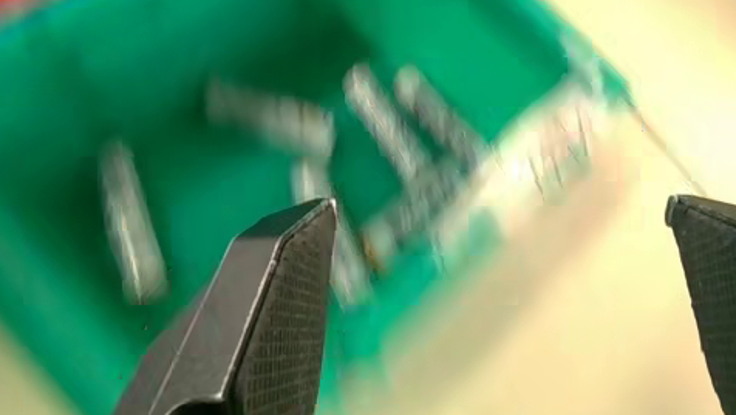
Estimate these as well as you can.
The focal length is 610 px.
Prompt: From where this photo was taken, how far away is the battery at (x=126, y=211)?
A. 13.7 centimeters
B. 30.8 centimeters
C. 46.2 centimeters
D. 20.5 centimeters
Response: D

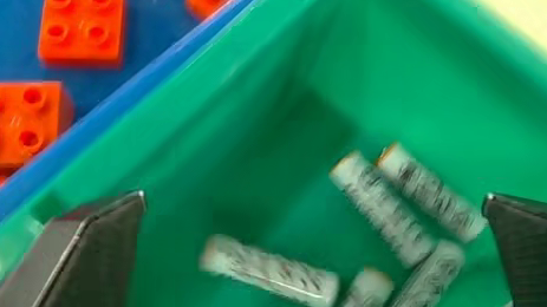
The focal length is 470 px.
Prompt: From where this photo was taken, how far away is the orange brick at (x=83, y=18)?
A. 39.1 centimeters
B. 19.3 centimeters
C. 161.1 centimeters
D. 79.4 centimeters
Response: B

